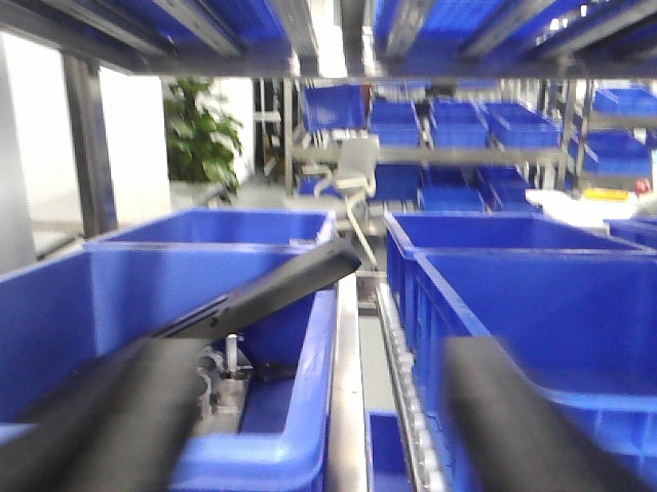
1. I need to know: is the royal-blue bin at [62, 319] over 10 in from the camera? (Y/N)
Y
2. Quick sanity check: the spot at [362, 419] more than 9 in out from the camera? (Y/N)
Y
3. How far is it from the royal-blue bin at [62, 319] over to the spot at [561, 332]?
27 in
4. Camera distance of the spot at [278, 375]?
26 in
5. distance camera the spot at [556, 359]
30 in
6. How far is the spot at [537, 460] from where the picture was taken?
3 in
7. Measure the straight-line distance from the spot at [537, 460] to the spot at [556, 359].
30 in
